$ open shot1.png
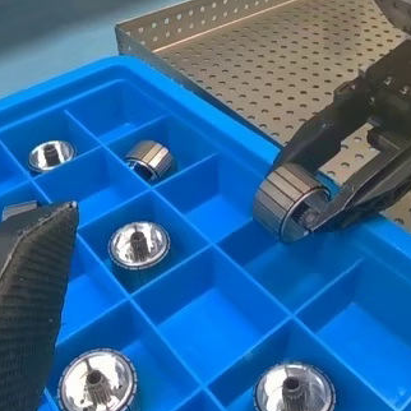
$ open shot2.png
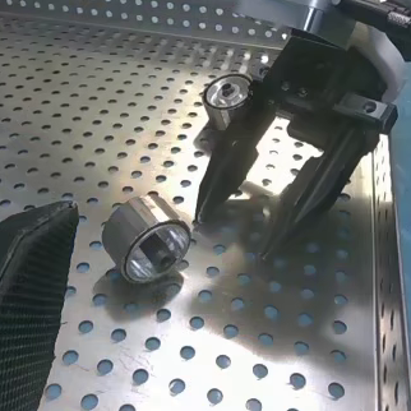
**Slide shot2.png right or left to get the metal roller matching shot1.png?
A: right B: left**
A

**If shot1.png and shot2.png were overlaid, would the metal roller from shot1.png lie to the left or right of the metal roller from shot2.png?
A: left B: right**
B

